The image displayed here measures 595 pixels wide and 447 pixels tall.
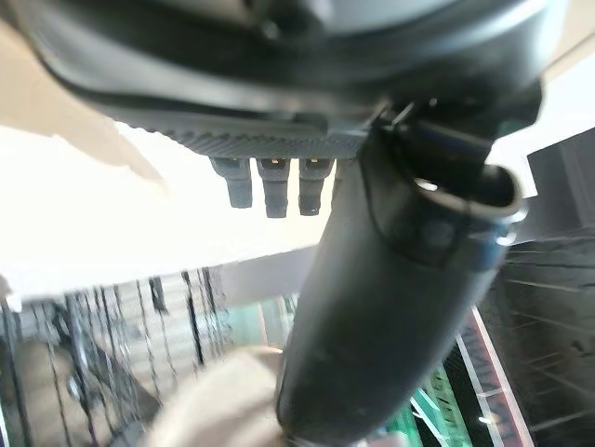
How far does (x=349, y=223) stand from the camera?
5.9 cm

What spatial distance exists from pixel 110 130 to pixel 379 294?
0.479 feet

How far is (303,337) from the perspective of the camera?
80 millimetres

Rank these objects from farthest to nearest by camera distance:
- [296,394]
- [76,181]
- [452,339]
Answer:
1. [76,181]
2. [296,394]
3. [452,339]

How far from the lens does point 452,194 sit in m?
0.053

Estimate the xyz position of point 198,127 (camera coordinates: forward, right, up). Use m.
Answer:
(0.061, -0.024, 0.024)

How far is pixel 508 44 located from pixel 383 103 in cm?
2.0

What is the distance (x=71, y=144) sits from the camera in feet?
0.430

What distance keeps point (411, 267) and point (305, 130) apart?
3.7cm

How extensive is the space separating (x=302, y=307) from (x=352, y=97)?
0.054 m

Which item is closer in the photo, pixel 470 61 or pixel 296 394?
pixel 470 61

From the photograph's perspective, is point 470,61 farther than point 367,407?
No

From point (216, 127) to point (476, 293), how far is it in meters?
0.066

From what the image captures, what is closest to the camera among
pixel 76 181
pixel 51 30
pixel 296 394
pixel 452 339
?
pixel 51 30

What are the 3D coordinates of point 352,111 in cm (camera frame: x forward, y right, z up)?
(5.5, 0.9, 2.4)

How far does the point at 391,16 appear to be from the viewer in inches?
1.57

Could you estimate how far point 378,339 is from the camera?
0.067 m

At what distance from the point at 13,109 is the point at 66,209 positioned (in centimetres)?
7.1

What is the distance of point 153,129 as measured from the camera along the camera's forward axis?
6.3 cm

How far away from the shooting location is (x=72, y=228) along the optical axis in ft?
0.579

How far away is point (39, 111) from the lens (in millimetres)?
111

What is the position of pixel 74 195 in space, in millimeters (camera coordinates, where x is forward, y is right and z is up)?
(155, -127, 22)
